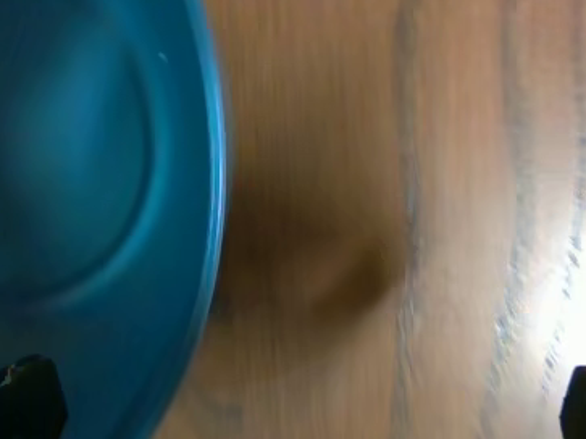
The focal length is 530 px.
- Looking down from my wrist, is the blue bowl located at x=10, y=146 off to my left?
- yep
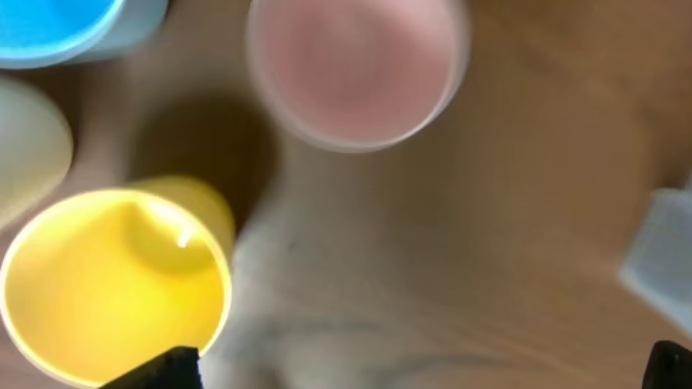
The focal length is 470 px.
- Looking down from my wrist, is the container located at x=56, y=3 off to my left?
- yep
